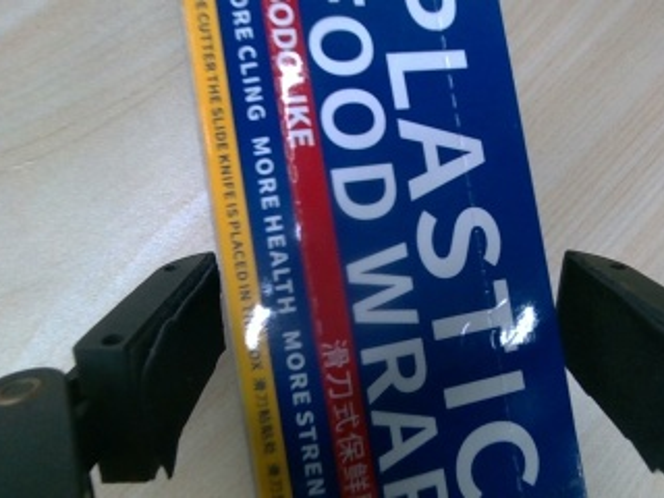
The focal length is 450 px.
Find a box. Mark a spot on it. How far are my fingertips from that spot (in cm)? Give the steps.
Where the fingertips would meet: at (383, 279), depth ≈ 11.4 cm
Box: at (395, 347), depth ≈ 6.6 cm
Ahead = object depth - fingertip depth = 6.6 - 11.4 = -4.8 cm
Right of the fingertips ≈ -0.2 cm
Down from the fingertips ≈ 0.7 cm
Total distance = √(ahead² + right² + down²) = √((-4.8)² + (-0.2)² + 0.7²) = 4.9 cm
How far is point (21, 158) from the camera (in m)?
0.107
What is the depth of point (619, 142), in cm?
13.7
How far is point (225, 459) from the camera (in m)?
0.113
